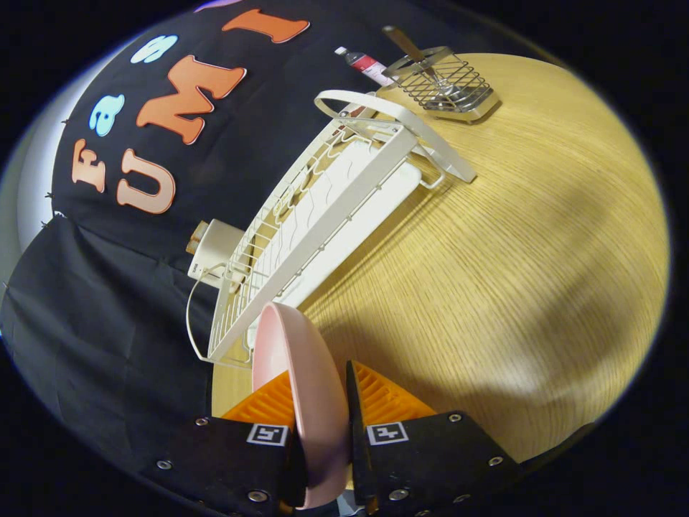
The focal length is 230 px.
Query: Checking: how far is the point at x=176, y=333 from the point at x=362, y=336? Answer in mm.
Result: 939 mm
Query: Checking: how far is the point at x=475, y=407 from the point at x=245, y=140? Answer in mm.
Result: 828 mm
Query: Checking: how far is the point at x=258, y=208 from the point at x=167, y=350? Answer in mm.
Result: 759 mm
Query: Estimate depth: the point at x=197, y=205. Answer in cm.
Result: 75 cm
